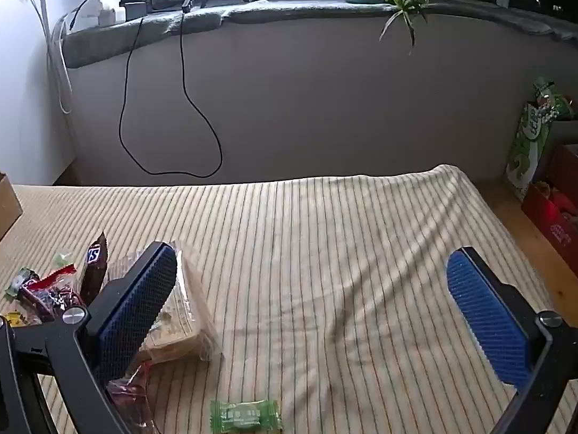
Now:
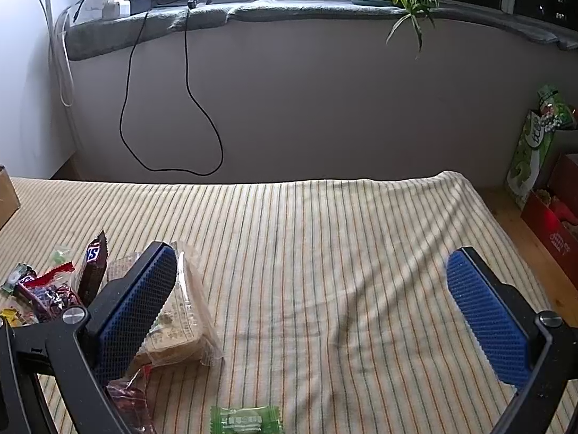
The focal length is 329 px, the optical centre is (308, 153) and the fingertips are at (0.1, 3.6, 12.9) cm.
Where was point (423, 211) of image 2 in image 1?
[418, 205]
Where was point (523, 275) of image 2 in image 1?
[522, 271]
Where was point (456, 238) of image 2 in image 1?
[452, 231]
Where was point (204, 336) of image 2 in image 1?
[202, 332]
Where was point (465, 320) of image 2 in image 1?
[461, 314]
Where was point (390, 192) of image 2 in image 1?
[385, 187]
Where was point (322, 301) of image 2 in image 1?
[319, 295]
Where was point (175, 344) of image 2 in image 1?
[174, 341]
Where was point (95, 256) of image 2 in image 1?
[96, 257]
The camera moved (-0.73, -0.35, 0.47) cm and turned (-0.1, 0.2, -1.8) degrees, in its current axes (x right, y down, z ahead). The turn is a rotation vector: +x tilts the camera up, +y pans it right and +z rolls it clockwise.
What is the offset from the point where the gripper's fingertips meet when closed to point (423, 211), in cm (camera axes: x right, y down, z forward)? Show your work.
Match in image 1: (418, 205)
Lens distortion: small
Corrected for the turn = (418, 205) rotated by (0.1, -0.2, 1.8) degrees = (415, 208)
Parallax in x = 415 - 423 = -8 px, too small to triangulate
Estimated depth ≈ 34.9 cm
Right of the camera ≈ 12.8 cm
Down from the camera ≈ 6.6 cm
From the fingertips = (right, down, depth) - fingertips = (12.8, 6.6, 34.9) - (0.1, 3.6, 12.9) = (12.7, 3.0, 22.0) cm
Between the fingers? no
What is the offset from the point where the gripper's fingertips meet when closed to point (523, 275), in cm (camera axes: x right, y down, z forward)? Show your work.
Match in image 1: (522, 271)
Lens distortion: too large to triangulate
Estimated depth ≈ 25.0 cm
Right of the camera ≈ 20.6 cm
Down from the camera ≈ 11.8 cm
From the fingertips = (right, down, depth) - fingertips = (20.6, 11.8, 25.0) - (0.1, 3.6, 12.9) = (20.5, 8.2, 12.1) cm
Between the fingers? no
